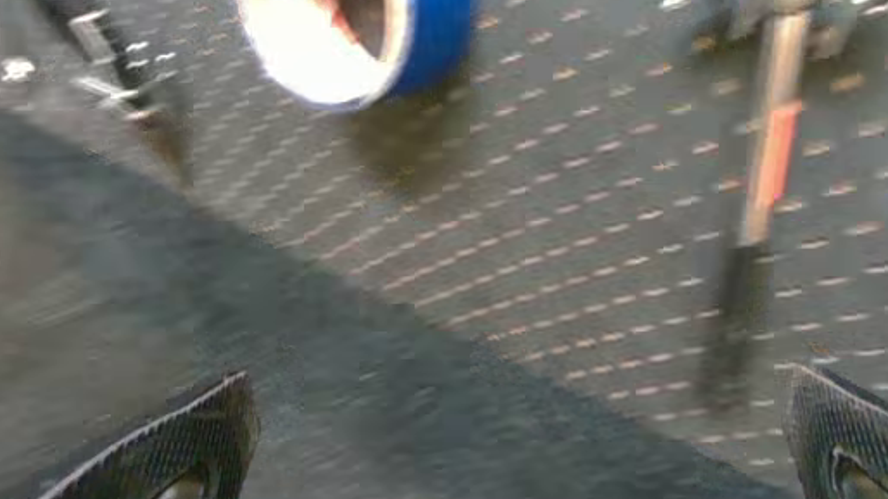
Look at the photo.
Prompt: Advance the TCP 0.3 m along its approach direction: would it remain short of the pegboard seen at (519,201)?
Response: No.

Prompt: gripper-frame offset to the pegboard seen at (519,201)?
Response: Left 0.005 m, down 0.055 m and forward 0.171 m.

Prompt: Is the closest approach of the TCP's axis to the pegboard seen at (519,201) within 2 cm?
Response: No.

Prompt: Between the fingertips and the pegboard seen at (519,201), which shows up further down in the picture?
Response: The fingertips.

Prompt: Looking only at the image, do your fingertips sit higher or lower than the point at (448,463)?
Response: Higher.

